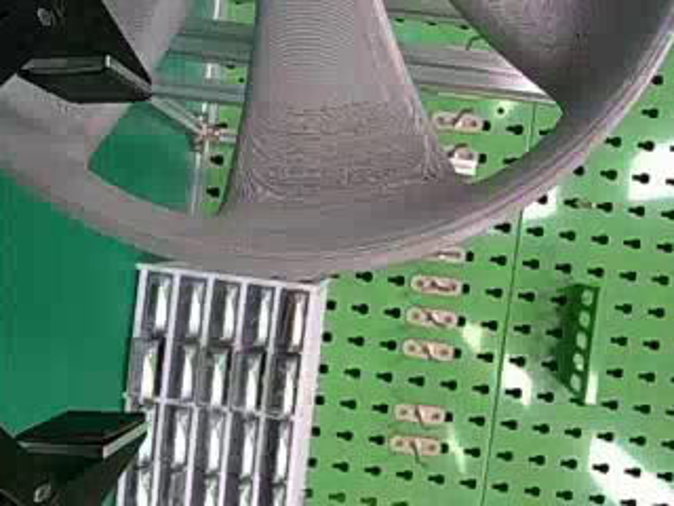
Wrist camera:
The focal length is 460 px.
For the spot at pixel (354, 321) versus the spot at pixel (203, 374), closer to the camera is the spot at pixel (203, 374).
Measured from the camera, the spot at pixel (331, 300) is 705 millimetres away.
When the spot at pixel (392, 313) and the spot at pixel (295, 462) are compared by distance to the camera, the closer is the spot at pixel (295, 462).
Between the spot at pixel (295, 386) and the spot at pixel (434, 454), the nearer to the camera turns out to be the spot at pixel (295, 386).
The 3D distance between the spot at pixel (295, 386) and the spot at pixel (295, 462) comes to 100 millimetres.
